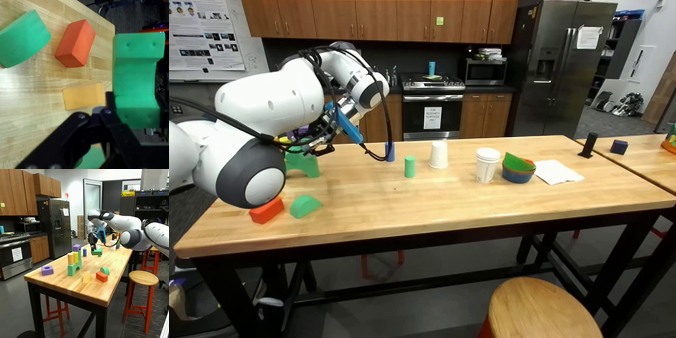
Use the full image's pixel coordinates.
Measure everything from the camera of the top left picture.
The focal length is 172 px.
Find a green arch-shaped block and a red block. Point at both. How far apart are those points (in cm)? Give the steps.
Green arch-shaped block: at (135, 75), depth ≈ 15.2 cm
Red block: at (76, 44), depth ≈ 26.5 cm
Offset in the image plane ≈ 8.8 cm
Depth offset = 26.5 − 15.2 = 11.3 cm
Straight-line distance = √(offset in the image plane² + depth offset²) = √(8.8² + 11.3²) = 14.3 cm
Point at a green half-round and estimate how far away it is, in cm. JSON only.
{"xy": [18, 40], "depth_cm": 19.1}
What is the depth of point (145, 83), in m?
0.153
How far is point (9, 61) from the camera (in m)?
0.200
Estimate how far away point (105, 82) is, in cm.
41.1
